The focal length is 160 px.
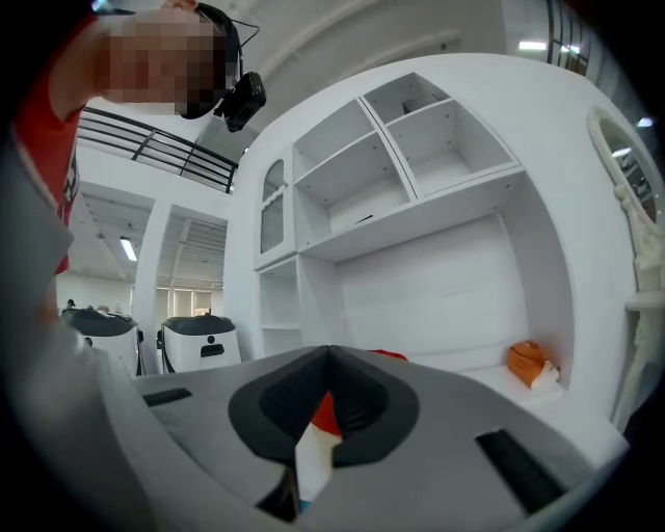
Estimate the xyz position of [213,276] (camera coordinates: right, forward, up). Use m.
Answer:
(-3.679, 4.114, -0.371)

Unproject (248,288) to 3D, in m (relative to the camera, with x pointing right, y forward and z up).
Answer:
(-0.683, 1.167, -0.190)

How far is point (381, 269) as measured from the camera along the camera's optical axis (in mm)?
569

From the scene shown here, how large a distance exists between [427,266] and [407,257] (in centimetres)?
7.5

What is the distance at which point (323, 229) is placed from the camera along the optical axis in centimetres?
67.7

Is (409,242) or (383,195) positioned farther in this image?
(383,195)

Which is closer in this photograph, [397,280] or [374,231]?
[374,231]

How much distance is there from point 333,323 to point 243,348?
1.076m

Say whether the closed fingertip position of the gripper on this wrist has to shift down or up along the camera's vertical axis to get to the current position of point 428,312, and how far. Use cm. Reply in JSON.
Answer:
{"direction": "down", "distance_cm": 10.2}

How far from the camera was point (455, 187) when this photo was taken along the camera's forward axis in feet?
0.876

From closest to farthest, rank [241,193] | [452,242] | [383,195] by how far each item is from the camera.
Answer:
[452,242] → [383,195] → [241,193]

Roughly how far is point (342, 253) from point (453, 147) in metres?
0.608

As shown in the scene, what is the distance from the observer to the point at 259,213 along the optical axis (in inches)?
27.85

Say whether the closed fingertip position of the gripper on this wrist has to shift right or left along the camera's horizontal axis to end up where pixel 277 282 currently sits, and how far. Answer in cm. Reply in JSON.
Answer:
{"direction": "left", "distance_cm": 25.7}

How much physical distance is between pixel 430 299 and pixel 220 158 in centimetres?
327.8

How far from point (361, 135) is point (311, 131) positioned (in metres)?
0.246

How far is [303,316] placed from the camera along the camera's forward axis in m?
0.468

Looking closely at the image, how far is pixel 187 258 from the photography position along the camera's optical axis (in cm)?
276.3

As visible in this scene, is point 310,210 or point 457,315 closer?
point 457,315

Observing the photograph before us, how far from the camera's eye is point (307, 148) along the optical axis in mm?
697

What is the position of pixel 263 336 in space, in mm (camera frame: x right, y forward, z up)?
(-289, 582, -294)

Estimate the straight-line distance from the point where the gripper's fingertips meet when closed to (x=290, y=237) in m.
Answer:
0.474

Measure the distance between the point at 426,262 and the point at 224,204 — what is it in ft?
7.833

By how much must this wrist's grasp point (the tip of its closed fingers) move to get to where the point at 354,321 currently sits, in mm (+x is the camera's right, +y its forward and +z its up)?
(91, 495, -174)

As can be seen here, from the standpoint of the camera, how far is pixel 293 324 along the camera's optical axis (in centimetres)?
51.4

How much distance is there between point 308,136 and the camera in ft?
2.104

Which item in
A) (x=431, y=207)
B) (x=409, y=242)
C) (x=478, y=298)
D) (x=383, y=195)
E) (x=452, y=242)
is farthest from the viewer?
(x=383, y=195)
